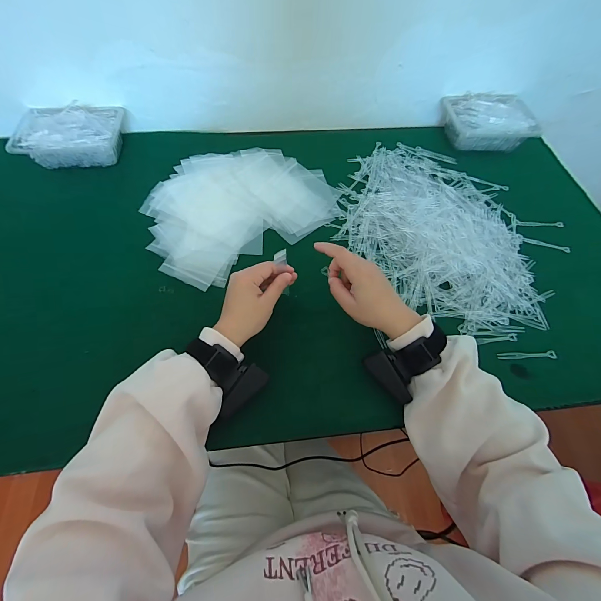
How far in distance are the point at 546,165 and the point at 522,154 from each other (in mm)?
63

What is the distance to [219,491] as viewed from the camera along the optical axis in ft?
1.54

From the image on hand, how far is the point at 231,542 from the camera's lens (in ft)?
1.42

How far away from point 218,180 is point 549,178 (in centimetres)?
68.9

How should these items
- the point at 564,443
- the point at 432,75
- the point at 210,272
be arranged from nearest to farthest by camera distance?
the point at 210,272 < the point at 432,75 < the point at 564,443

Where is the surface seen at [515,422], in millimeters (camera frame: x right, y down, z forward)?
(238, 135, 321)

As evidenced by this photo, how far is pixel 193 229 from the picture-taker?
1.562 feet

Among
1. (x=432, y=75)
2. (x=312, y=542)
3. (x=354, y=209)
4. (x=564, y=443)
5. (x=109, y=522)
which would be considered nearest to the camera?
(x=109, y=522)

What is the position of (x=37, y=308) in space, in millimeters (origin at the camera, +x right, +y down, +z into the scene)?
(-498, 16, 550)

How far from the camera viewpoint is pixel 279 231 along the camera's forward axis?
1.644 ft

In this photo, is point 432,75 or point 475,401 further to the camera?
point 432,75

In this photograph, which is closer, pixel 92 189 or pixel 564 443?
pixel 92 189

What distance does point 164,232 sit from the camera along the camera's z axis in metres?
0.47

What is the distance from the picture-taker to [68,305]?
598 mm

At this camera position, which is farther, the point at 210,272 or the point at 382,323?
the point at 210,272

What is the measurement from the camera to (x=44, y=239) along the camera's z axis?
1.876 ft

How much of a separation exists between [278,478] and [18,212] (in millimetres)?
685

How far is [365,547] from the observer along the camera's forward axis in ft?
0.91

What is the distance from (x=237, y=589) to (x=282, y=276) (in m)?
0.31

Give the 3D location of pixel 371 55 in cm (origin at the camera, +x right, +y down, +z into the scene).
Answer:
(14.1, -48.4, 57.5)

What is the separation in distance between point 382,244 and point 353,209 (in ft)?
0.28

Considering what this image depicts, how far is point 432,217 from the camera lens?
1.598 ft

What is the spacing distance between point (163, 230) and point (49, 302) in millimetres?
312
